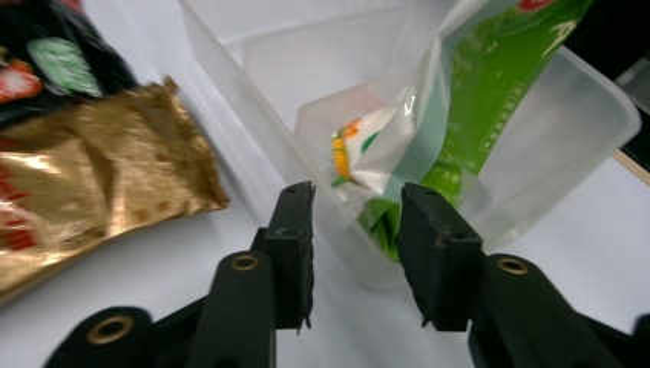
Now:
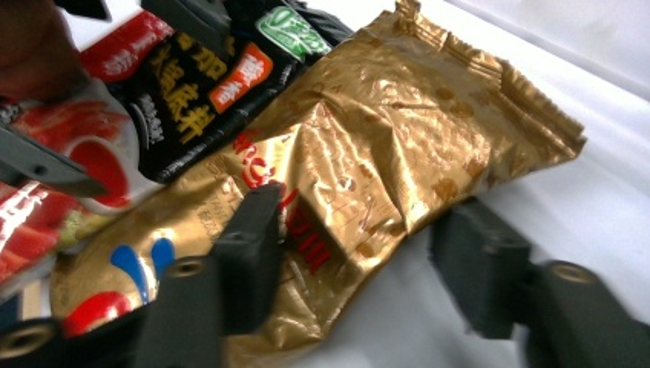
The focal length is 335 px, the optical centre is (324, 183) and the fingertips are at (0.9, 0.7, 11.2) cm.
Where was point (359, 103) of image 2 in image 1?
[102, 148]
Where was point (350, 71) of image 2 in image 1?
[105, 124]
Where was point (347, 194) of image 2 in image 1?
[68, 206]
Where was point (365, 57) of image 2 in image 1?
[120, 117]
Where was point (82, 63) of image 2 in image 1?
out of view
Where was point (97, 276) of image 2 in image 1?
out of view
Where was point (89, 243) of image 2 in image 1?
out of view
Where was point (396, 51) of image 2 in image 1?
[145, 119]
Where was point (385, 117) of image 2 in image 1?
[119, 163]
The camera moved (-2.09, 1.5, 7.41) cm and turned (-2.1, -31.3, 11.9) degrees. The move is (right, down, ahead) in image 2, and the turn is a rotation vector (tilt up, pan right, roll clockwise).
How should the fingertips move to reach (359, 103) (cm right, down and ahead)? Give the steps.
Match in image 1: (102, 148)
Lens distortion: small
Corrected for the turn = (102, 148) rotated by (2.1, 31.3, -11.9) degrees = (307, 164)
Disparity in y = 164 - 103 = 61 px
Pixels from centre = 164 - 183 = -19 px
Depth = (focal length * move down - pixels from centre * move ahead) / disparity = (335 * 1.5 - (-19) * 7.41) / 61 = (502.5 - (-140.79)) / 61 = 643.29 / 61 = 10.5 cm
Right of the camera = (x - centre x) * depth / focal length = (359 - 324) * 10.5 / 335 = 1.1 cm
Down from the camera = (y - centre y) * depth / focal length = (103 - 183) * 10.5 / 335 = -2.5 cm
From the fingertips = (right, down, depth) - fingertips = (1.1, -2.5, 10.5) - (0.9, 0.7, 11.2) = (0.2, -3.2, -0.7) cm
Between the fingers? no
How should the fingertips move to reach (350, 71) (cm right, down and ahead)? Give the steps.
Match in image 1: (105, 124)
Lens distortion: small
Corrected for the turn = (105, 124) rotated by (2.1, 31.3, -11.9) degrees = (305, 144)
Disparity in y = 144 - 71 = 73 px
Pixels from centre = 144 - 183 = -39 px
Depth = (focal length * move down - pixels from centre * move ahead) / disparity = (335 * 1.5 - (-39) * 7.41) / 73 = (502.5 - (-288.99)) / 73 = 791.49 / 73 = 10.8 cm
Right of the camera = (x - centre x) * depth / focal length = (350 - 324) * 10.8 / 335 = 0.8 cm
Down from the camera = (y - centre y) * depth / focal length = (71 - 183) * 10.8 / 335 = -3.6 cm
From the fingertips = (right, down, depth) - fingertips = (0.8, -3.6, 10.8) - (0.9, 0.7, 11.2) = (-0.1, -4.3, -0.4) cm
Between the fingers? no
